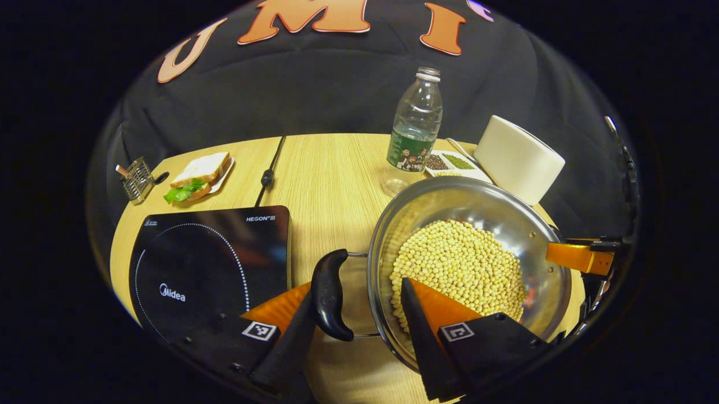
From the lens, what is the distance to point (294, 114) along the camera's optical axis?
0.426m

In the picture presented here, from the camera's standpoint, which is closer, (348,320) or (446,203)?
(348,320)

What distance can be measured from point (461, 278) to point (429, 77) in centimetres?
26.8

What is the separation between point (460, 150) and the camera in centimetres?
45.8

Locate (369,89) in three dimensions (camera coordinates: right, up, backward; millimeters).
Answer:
(26, 321, -383)

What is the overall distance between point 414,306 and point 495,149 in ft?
1.422

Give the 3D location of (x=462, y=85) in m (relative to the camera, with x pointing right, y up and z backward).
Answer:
(0.283, 0.361, -0.344)

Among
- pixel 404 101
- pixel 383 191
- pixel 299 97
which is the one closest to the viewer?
pixel 404 101

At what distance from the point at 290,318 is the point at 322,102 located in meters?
0.497

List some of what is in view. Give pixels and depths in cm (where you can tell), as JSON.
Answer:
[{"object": "induction cooktop", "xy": [210, 266], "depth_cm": 11.3}, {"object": "wooden table", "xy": [331, 179], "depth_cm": 28.9}, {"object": "pot", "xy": [469, 266]}]

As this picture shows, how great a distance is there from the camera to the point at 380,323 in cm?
8.6

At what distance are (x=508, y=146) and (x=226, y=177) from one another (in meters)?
0.584

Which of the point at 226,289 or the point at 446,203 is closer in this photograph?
the point at 226,289

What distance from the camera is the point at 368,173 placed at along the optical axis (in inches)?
12.43

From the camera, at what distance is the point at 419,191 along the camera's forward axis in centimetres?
18.6

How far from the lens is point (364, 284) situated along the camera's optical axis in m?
0.173

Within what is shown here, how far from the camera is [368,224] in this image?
22.5cm

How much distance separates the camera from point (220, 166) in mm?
258
